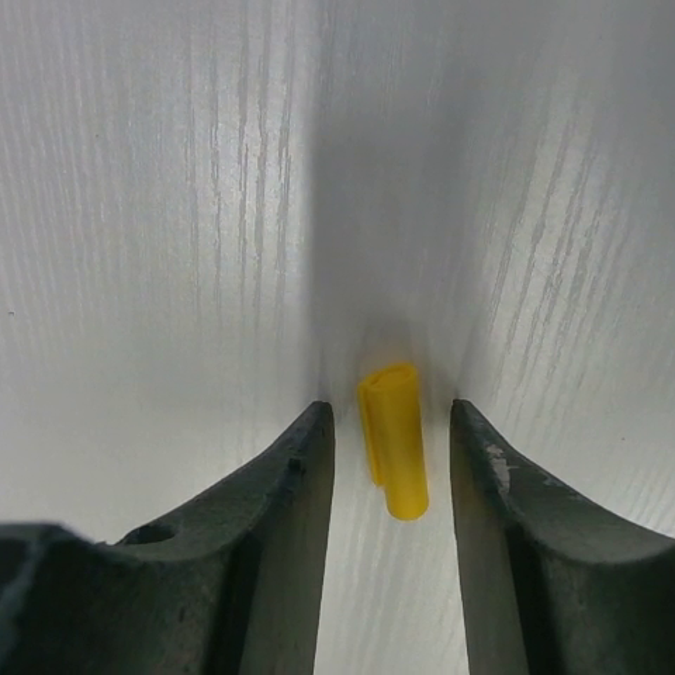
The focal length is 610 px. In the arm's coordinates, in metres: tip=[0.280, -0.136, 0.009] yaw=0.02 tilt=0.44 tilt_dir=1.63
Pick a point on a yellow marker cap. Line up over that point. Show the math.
Yellow marker cap: pixel (390, 390)
Where the gripper would land: (389, 415)
Gap right in the picture ≈ 0.001 m
Gap up in the picture ≈ 0.010 m
Picture right, in the arm's axes = (cos(yaw), sin(yaw)) = (cos(0.02), sin(0.02)) = (1.000, 0.020)
Picture up, in the arm's axes = (-sin(yaw), cos(yaw)) = (-0.020, 1.000)
Move = gap right × picture right + gap up × picture up = 0.001 × (1.000, 0.020) + 0.010 × (-0.020, 1.000) = (0.001, 0.010) m
Target = tip + move = (0.280, -0.136) + (0.001, 0.010) = (0.281, -0.126) m
Length of the move = √(0.001² + 0.010²) = 0.010 m
Lined up already (within 0.02 m)? 0.010 < 0.02, so yes
